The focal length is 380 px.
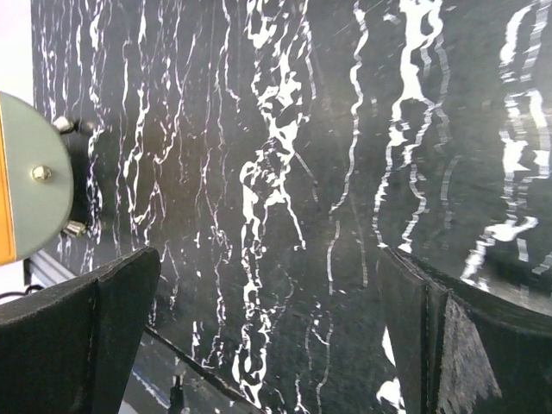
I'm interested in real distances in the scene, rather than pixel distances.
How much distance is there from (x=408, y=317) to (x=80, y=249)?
577 mm

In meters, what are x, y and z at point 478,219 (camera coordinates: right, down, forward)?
(0.110, 0.007, 0.199)

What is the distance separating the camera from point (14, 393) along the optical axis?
0.069m

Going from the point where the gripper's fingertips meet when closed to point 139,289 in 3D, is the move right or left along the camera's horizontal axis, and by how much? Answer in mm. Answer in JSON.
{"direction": "left", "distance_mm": 43}

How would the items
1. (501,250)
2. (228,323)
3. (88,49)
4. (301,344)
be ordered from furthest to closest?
(88,49) > (228,323) > (301,344) > (501,250)

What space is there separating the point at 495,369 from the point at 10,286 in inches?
35.27

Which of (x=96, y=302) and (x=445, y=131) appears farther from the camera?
(x=445, y=131)

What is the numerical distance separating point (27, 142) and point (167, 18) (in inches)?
10.36

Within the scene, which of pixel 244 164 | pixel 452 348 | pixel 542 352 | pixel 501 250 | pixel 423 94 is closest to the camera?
pixel 542 352

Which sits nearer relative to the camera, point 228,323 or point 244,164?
point 244,164

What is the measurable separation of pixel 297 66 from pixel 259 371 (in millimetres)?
254

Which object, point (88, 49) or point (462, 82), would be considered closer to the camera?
point (462, 82)

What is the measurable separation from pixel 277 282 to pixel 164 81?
242 millimetres

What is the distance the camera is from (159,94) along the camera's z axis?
1.318ft

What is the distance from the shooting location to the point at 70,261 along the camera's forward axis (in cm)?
61.3

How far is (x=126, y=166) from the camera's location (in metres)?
0.461

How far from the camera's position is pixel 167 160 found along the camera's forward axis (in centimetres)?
39.9

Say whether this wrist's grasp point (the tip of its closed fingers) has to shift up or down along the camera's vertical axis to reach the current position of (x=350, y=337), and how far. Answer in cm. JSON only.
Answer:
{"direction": "down", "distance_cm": 7.3}

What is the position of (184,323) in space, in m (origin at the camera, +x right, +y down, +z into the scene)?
(-0.098, 0.124, 0.400)

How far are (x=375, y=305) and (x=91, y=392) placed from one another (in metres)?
0.187

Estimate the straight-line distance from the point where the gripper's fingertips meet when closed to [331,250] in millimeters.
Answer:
124

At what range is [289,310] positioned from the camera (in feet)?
0.973

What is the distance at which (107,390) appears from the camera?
0.105 m

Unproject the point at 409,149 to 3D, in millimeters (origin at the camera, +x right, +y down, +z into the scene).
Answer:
(80, -34, 222)

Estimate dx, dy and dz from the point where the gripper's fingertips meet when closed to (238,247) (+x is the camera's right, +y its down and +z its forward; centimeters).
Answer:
(-3.0, 1.8, 18.4)

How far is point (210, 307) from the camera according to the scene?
1.202 feet

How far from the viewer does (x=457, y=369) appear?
0.083 m
